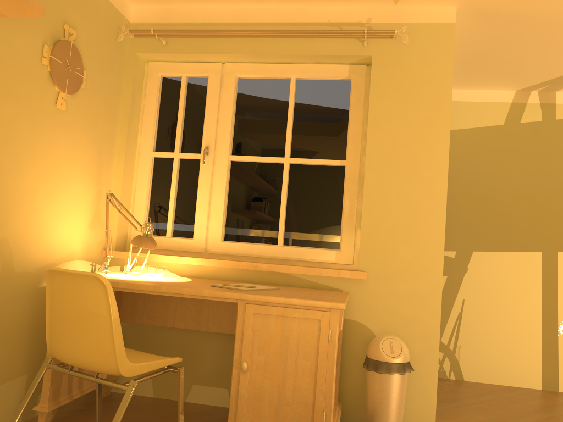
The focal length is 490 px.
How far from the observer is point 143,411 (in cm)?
263

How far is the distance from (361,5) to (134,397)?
8.74 feet

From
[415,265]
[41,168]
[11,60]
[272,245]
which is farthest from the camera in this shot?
[272,245]

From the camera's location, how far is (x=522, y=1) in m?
2.70

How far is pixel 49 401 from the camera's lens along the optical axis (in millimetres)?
2269

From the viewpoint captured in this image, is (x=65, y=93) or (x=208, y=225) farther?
(x=208, y=225)

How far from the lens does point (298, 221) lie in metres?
2.99

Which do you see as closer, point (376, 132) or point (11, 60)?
point (11, 60)

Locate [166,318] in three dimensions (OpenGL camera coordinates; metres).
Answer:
(-0.67, -0.63, -2.84)

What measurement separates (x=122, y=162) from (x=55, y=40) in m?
0.85

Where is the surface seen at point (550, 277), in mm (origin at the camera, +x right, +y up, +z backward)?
(2143, -527, -3882)

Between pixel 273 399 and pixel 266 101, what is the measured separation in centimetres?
181

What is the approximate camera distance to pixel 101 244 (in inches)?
116

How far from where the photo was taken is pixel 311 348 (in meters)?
2.09

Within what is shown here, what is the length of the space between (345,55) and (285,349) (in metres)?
1.75

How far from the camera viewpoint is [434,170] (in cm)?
274

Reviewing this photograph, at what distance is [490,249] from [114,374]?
3.19 metres

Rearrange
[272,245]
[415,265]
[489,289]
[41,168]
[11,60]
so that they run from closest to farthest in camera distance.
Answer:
[11,60], [41,168], [415,265], [272,245], [489,289]

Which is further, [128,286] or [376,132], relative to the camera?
[376,132]

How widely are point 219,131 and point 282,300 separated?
140 centimetres

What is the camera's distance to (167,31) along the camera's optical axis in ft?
9.47

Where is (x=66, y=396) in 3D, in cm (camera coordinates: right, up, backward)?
(-106, -92, -240)

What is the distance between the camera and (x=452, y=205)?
4054 millimetres
